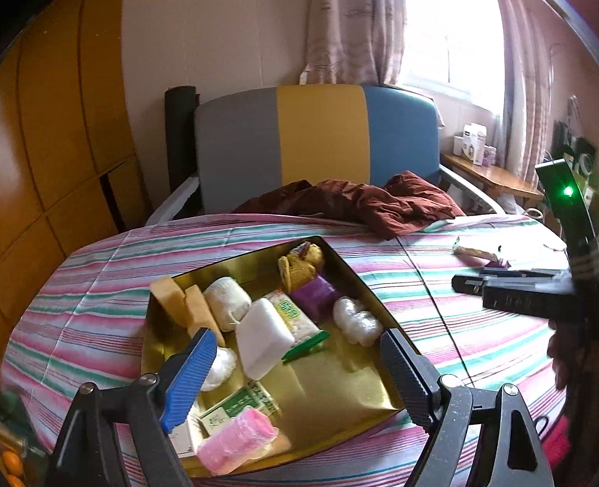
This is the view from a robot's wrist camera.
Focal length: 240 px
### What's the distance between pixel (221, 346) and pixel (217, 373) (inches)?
2.3 inches

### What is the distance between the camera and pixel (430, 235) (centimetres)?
46.1 centimetres

